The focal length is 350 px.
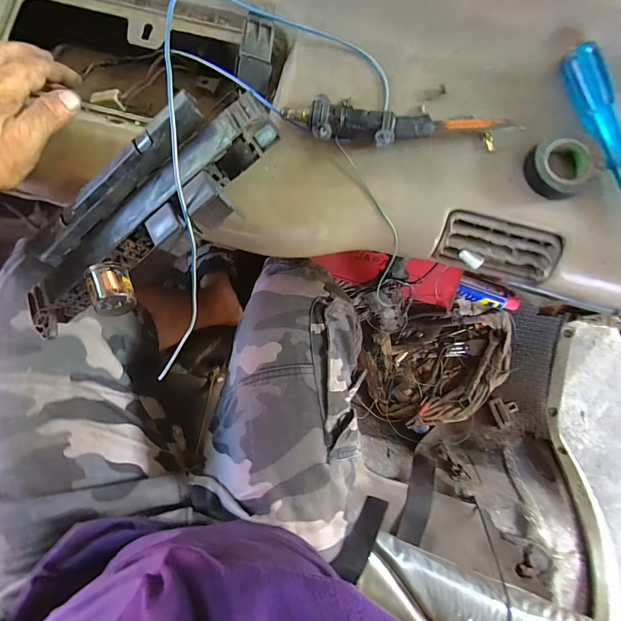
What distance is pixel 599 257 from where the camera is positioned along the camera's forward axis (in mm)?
342

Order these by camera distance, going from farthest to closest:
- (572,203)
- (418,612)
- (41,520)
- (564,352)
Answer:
(564,352)
(418,612)
(41,520)
(572,203)

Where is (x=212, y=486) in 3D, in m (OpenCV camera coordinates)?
(-0.112, 0.201, 0.396)

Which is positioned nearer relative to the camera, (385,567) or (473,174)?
(473,174)

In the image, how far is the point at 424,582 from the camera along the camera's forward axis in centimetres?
52.7

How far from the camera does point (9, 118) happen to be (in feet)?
0.908

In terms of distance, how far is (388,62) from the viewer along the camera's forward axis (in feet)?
1.026

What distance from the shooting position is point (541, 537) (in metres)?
0.673

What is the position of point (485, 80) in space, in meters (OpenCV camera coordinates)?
(0.152, -0.200, 0.301)

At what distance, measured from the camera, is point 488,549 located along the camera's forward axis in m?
0.613

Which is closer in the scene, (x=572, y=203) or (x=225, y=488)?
(x=572, y=203)

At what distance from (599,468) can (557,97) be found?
195.6 centimetres

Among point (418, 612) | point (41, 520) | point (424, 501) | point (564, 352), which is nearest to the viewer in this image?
point (41, 520)

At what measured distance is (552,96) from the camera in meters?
0.288

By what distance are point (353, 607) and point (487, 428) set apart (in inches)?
30.81

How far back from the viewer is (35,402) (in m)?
0.361

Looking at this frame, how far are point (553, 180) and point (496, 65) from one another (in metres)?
0.113

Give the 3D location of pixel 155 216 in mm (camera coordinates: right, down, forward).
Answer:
(-123, -75, 276)

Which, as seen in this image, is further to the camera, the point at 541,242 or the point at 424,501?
the point at 424,501

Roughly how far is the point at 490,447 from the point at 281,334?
2.332 ft

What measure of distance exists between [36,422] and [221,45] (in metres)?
0.438

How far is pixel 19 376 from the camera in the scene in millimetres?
359

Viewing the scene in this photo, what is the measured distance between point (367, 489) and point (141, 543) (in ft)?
1.384
